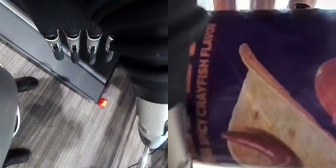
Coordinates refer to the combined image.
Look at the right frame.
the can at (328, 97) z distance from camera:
0.076m.
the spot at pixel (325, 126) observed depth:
0.077m.
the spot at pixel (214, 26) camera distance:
0.083m.
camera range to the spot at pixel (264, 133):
0.079m.
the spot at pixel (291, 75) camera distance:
0.077m.
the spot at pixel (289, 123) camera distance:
0.078m.
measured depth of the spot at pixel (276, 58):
0.078m.
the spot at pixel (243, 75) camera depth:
0.078m.
